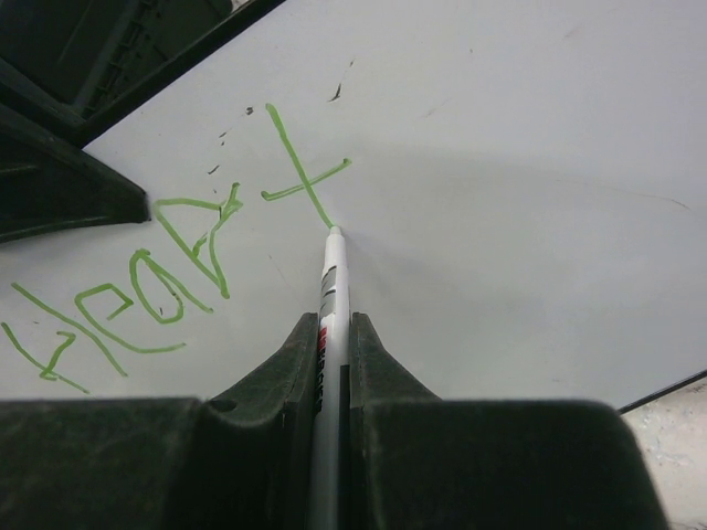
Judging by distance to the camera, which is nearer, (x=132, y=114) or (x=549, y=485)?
(x=549, y=485)

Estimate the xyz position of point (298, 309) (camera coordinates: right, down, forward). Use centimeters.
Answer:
(-2.7, 2.0, 20.1)

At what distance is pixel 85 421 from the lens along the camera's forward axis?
35 millimetres

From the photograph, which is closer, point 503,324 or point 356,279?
point 356,279

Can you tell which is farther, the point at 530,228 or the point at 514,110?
the point at 530,228

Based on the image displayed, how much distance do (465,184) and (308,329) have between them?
0.092 meters

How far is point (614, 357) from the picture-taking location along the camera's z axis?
0.804ft

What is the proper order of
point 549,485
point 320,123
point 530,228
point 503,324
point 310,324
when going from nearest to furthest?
point 549,485, point 310,324, point 320,123, point 530,228, point 503,324

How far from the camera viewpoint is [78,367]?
20.4 centimetres

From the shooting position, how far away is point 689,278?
22.0 centimetres

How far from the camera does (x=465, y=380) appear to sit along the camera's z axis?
23.9 centimetres

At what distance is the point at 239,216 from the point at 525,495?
156 millimetres

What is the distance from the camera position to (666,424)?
0.281m

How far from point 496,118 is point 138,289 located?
0.162m

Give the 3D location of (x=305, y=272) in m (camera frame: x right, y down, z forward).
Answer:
(-0.022, 0.002, 0.191)

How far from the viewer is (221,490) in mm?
40

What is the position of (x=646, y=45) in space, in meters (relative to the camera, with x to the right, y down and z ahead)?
(0.105, -0.080, 0.155)

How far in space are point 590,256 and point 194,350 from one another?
0.634 feet

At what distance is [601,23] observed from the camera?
5.89 inches

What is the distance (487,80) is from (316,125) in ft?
0.210

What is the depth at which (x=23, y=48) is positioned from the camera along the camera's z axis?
396mm

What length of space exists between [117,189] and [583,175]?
184 millimetres

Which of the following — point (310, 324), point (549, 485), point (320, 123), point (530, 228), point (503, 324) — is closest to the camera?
point (549, 485)
